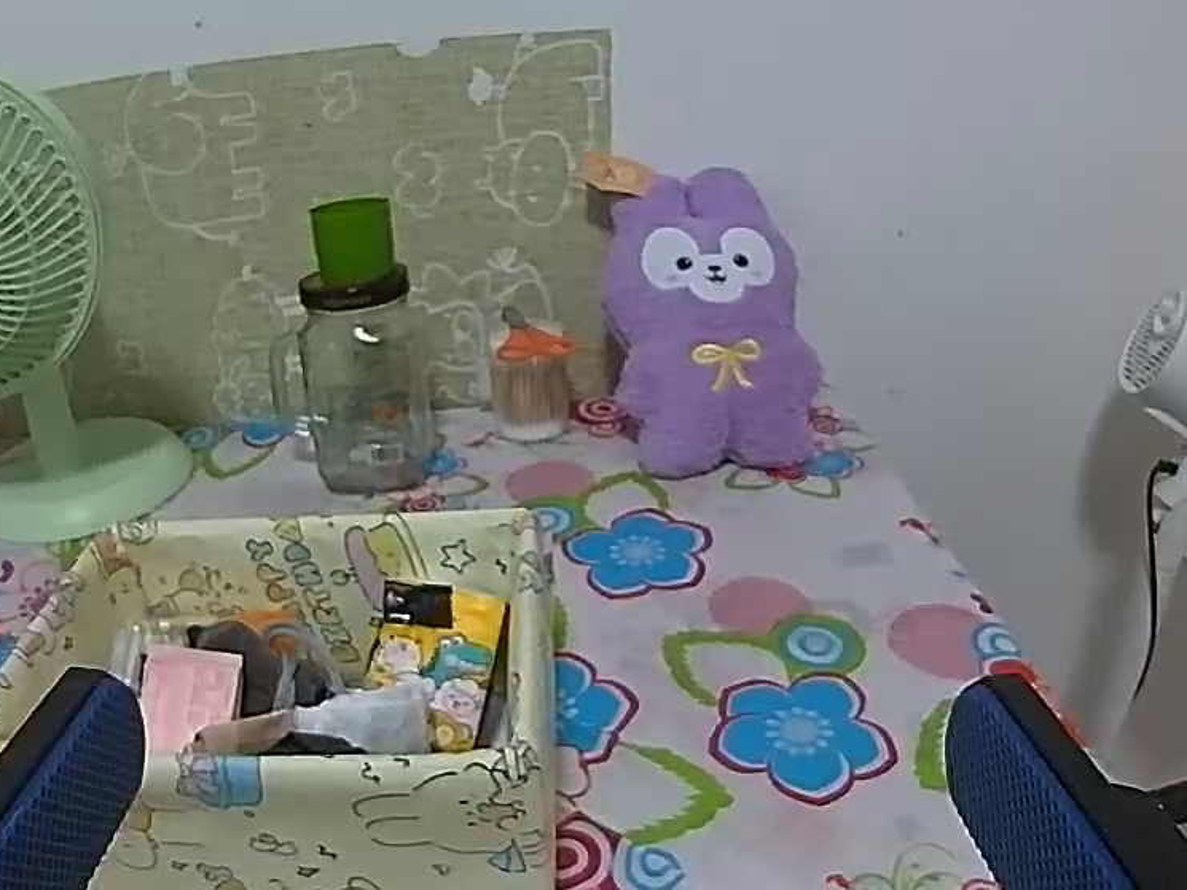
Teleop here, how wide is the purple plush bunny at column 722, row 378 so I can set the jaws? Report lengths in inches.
4.7 inches.

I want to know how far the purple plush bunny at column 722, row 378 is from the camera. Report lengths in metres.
0.619 metres.

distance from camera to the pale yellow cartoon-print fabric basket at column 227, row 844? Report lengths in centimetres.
28.1 centimetres.

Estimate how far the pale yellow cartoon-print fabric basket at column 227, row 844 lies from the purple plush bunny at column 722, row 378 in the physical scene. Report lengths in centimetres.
43.0 centimetres.

